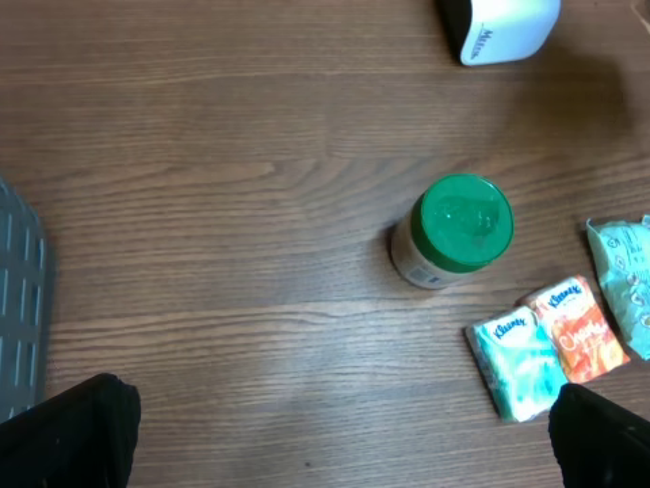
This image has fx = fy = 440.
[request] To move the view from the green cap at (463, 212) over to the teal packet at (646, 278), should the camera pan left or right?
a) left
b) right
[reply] b) right
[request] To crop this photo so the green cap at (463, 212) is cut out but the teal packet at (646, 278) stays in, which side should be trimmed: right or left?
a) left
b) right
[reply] a) left
